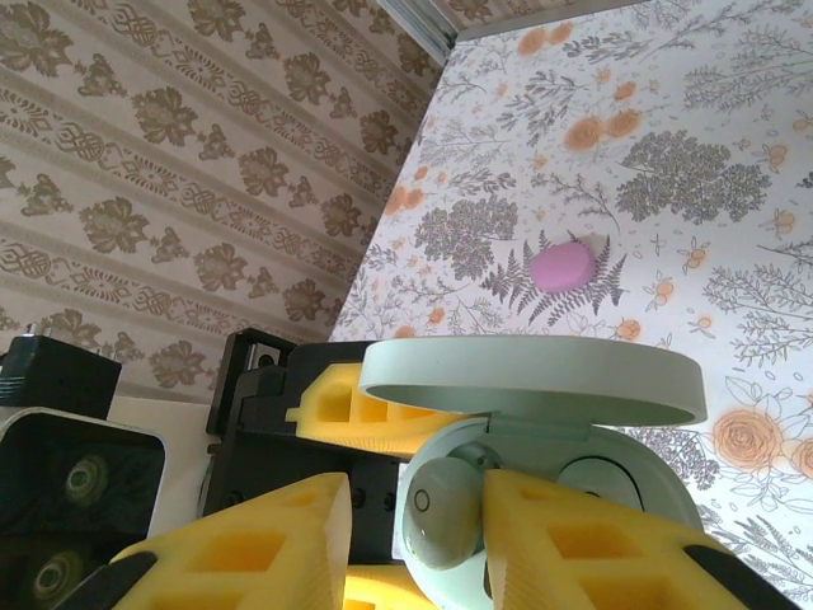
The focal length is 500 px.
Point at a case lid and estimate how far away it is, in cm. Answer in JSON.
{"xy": [546, 380], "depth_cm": 6.8}
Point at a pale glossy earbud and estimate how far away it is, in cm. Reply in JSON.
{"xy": [445, 496], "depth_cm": 8.9}
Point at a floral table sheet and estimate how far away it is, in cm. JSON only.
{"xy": [642, 132], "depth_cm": 47.2}
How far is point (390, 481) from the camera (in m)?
0.168
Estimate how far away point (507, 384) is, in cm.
7.0
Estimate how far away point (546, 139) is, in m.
0.551
